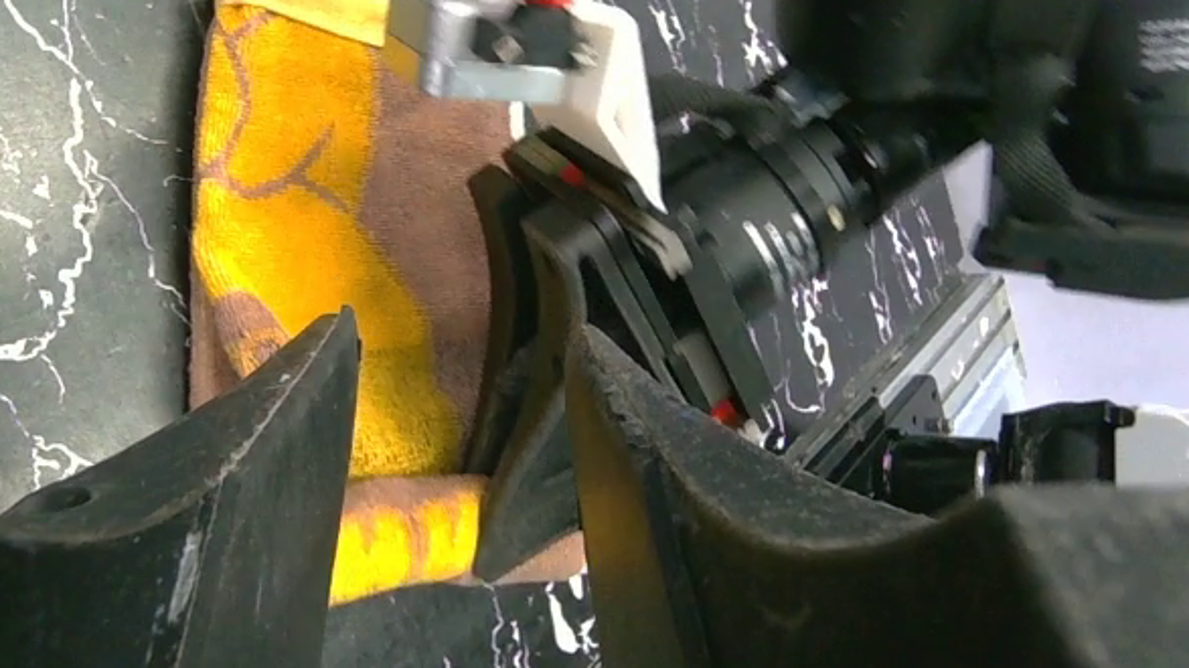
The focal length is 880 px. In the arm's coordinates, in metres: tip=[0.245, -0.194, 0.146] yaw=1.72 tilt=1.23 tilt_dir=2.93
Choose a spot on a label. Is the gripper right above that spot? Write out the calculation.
Label: pixel (1183, 43)
Spot straight below the gripper: (130, 361)
Gap right in the picture ~ 0.179 m
Gap up in the picture ~ 0.079 m
Picture right, in the arm's axes = (cos(yaw), sin(yaw)) = (cos(1.72), sin(1.72)) = (-0.149, 0.989)
Picture up, in the arm's axes = (-sin(yaw), cos(yaw)) = (-0.989, -0.149)
Move = gap right * picture right + gap up * picture up = 0.179 * (-0.149, 0.989) + 0.079 * (-0.989, -0.149) = (-0.105, 0.165) m
Target = tip + move = (0.245, -0.194) + (-0.105, 0.165) = (0.140, -0.029) m
Distance to move = sqrt((-0.105)**2 + 0.165**2) = 0.196 m
Lined up (within 0.02 m)? 0.196 >= 0.02, so no
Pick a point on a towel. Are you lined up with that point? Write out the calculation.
Towel: pixel (337, 158)
Spot straight below the gripper: (130, 361)
Gap right in the picture ~ 0.048 m
Gap up in the picture ~ 0.062 m
Picture right, in the arm's axes = (cos(yaw), sin(yaw)) = (cos(1.72), sin(1.72)) = (-0.149, 0.989)
Picture up, in the arm's axes = (-sin(yaw), cos(yaw)) = (-0.989, -0.149)
Move = gap right * picture right + gap up * picture up = 0.048 * (-0.149, 0.989) + 0.062 * (-0.989, -0.149) = (-0.068, 0.038) m
Target = tip + move = (0.245, -0.194) + (-0.068, 0.038) = (0.177, -0.156) m
Distance to move = sqrt((-0.068)**2 + 0.038**2) = 0.078 m
Lined up (within 0.02 m)? 0.078 >= 0.02, so no
